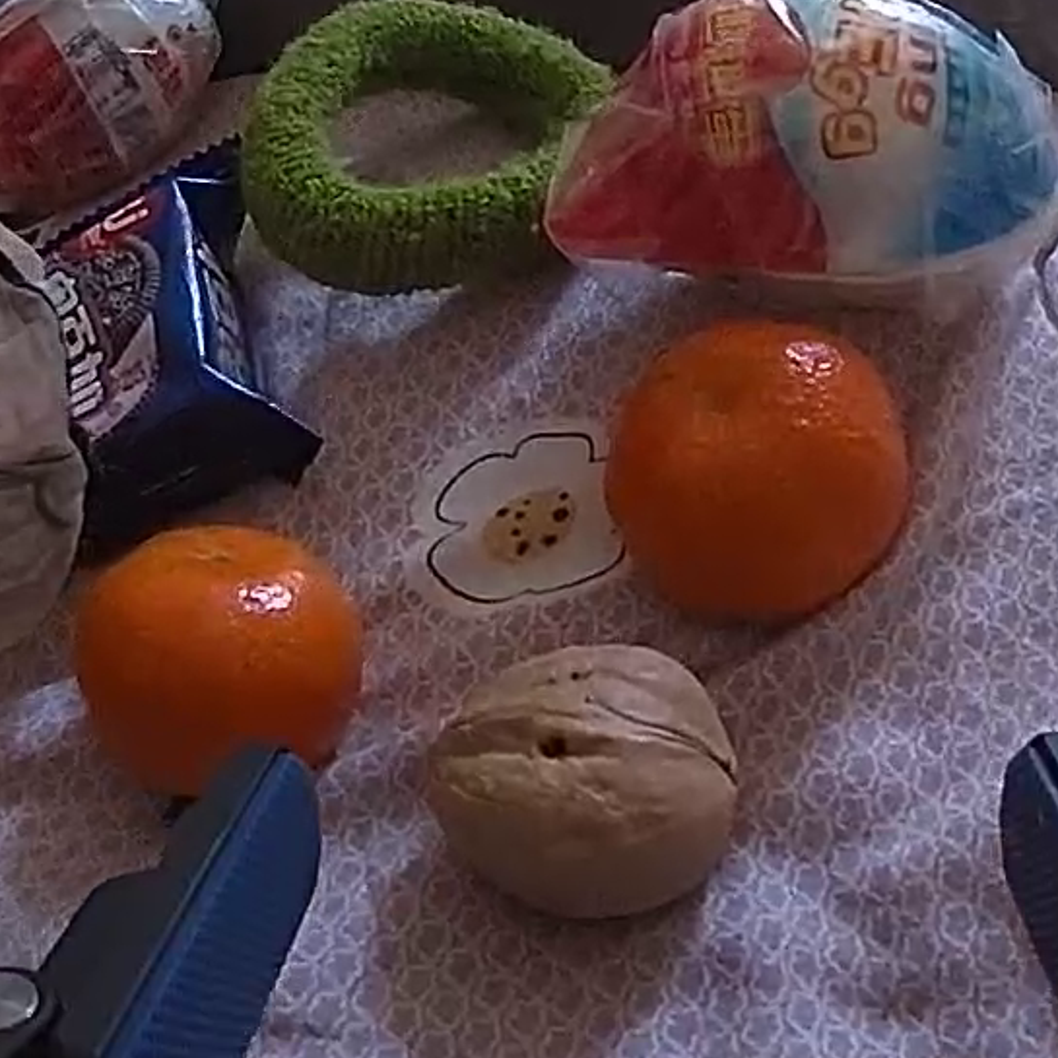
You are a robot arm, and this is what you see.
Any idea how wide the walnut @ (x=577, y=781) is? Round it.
Around 3 cm across.
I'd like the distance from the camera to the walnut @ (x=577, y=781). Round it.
Close to 12 cm.
